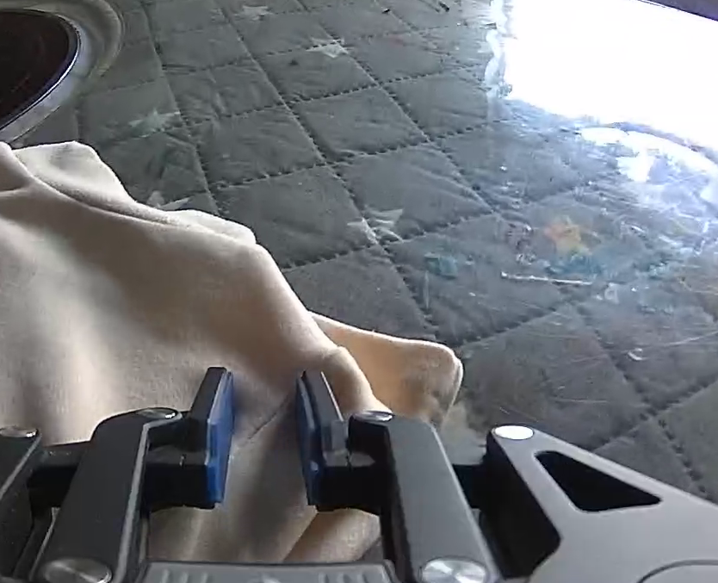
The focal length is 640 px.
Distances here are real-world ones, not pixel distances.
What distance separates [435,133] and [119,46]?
0.687ft

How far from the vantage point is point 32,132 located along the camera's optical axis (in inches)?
11.38

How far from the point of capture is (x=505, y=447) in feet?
0.29

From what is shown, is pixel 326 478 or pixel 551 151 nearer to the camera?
pixel 326 478

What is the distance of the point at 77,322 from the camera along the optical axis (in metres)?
0.16

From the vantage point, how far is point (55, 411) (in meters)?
0.14

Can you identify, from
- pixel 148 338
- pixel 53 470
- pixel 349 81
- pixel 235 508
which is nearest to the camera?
pixel 53 470

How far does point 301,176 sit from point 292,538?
17.3 cm

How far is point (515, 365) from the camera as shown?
0.21 m

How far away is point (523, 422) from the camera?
193mm

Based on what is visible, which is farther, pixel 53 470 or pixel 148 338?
pixel 148 338

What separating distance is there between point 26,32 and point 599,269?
39.7 centimetres

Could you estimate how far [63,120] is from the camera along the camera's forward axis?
0.30m

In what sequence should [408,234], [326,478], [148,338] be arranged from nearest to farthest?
1. [326,478]
2. [148,338]
3. [408,234]

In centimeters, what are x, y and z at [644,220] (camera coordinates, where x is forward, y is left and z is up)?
(26.3, -12.8, 2.9)

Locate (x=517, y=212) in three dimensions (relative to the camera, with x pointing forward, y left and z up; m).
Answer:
(0.262, -0.067, 0.032)

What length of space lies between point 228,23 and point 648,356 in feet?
1.04

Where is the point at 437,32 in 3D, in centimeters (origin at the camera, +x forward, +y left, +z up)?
(38.2, -5.4, 16.2)

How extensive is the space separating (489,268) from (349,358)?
100mm

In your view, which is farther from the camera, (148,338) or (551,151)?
(551,151)

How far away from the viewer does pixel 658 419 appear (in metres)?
0.19

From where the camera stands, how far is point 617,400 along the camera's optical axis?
0.20 m

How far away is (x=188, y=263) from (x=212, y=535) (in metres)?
0.07
